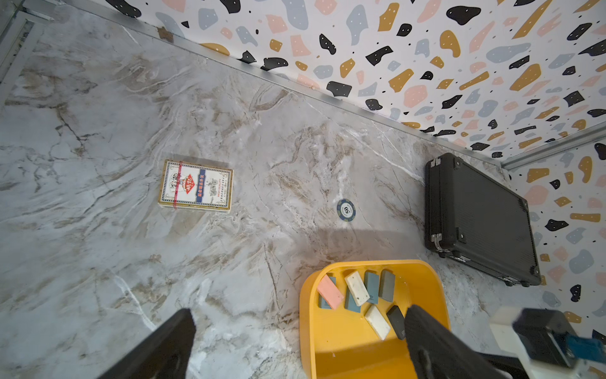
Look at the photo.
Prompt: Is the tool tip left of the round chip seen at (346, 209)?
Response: yep

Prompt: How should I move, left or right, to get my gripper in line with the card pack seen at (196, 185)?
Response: left

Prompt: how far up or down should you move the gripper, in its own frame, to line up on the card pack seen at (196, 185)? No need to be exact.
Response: 0.03 m down

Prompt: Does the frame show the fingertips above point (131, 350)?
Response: yep

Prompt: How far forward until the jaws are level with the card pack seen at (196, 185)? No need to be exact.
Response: 0.20 m

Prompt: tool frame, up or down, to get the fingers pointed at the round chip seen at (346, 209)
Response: down

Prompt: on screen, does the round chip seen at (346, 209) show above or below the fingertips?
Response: above

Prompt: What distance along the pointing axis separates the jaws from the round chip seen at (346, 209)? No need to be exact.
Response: 0.28 m

